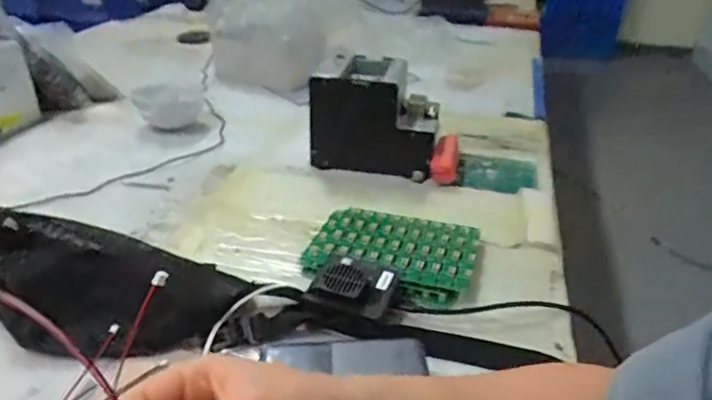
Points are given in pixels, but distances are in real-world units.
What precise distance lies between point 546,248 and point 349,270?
0.841 ft

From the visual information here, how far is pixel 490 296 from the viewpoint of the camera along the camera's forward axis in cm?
55.6

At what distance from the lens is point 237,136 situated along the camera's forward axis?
945 millimetres

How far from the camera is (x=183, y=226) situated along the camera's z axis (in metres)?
0.688

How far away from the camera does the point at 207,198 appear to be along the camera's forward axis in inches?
29.23

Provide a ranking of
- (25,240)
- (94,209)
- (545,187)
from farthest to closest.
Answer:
(545,187)
(94,209)
(25,240)

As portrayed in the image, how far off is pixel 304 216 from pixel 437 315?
251 millimetres

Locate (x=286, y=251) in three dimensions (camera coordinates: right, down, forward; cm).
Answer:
(-8.1, 6.0, 64.6)

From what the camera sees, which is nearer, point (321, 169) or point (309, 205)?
point (309, 205)

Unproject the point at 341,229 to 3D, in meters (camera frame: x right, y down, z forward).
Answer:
(-0.017, 0.035, 0.655)

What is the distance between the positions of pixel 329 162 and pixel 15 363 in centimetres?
47.5

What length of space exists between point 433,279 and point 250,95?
0.684 metres

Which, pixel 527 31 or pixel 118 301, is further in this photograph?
pixel 527 31

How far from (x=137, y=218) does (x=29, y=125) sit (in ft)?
1.171

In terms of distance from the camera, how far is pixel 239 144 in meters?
0.920

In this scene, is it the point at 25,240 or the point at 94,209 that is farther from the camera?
the point at 94,209

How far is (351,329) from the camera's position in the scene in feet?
1.704

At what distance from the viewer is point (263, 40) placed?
1.278 m

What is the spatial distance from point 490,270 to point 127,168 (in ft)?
1.762

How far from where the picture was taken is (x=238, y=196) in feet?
2.456

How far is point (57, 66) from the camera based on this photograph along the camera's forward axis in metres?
0.956

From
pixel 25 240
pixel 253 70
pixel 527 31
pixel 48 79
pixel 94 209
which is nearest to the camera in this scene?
pixel 25 240

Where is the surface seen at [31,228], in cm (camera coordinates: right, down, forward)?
(-34.4, 3.0, 58.6)
